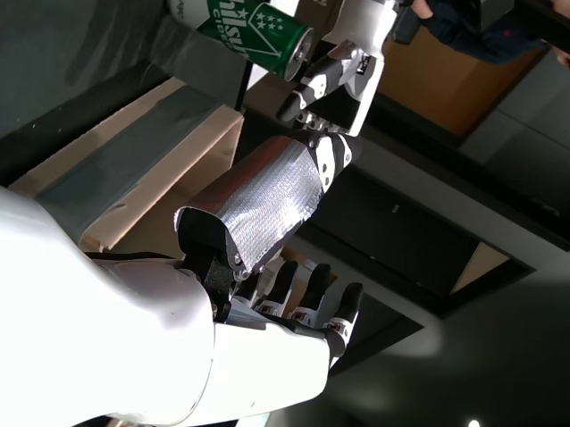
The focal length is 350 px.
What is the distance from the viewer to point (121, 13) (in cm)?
28.2

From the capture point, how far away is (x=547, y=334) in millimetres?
2301

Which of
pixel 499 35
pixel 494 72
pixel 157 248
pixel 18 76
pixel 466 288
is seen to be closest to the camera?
pixel 18 76

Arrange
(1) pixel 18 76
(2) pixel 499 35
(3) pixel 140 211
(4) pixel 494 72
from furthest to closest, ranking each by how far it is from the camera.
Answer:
(4) pixel 494 72 → (2) pixel 499 35 → (3) pixel 140 211 → (1) pixel 18 76

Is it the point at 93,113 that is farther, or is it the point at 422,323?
the point at 422,323

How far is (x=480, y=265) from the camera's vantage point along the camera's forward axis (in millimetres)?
2476

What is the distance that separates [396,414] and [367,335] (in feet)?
3.455

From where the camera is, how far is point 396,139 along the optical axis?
28.19 inches

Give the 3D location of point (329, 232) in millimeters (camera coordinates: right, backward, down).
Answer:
(360, -2856, 157)

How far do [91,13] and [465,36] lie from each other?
1.551 meters

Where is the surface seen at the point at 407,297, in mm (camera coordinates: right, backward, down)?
(935, -2646, 636)

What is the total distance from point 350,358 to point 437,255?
1581 mm

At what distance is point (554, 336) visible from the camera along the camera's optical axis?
228.9cm

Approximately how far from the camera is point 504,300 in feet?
7.445

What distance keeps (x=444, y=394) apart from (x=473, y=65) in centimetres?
279.6

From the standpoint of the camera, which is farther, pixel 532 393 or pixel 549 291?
pixel 532 393

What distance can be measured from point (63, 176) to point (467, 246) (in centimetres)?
274.3

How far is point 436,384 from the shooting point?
311.0 cm

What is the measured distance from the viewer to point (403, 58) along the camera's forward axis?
199.6cm

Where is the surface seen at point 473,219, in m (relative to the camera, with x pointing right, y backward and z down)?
(1.083, -1.997, 0.034)

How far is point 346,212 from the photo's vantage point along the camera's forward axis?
272.3cm

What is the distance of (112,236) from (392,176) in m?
1.928

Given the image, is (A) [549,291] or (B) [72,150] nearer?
(B) [72,150]
